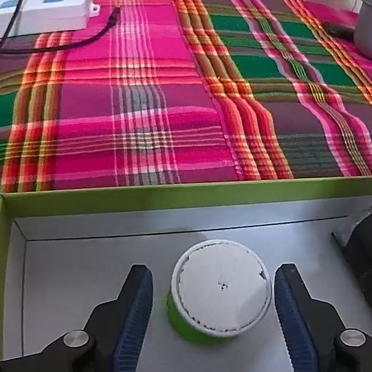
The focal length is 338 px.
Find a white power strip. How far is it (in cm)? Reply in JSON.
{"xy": [10, 7], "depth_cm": 21.4}
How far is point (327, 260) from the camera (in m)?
0.157
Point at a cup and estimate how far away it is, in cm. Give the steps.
Pixel: (220, 297)
Opposite edges: (167, 295), (271, 286)
Apparent size = √((271 − 167)² + (295 − 286)²) = 104 px
Real size ≈ 3.5 cm
Distance from the camera = focal length × real size / apparent size = 338 × 3.5 / 104 = 11.4 cm
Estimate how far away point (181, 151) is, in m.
0.183
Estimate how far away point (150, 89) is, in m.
0.210
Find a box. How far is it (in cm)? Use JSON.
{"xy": [213, 196], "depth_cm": 13.3}
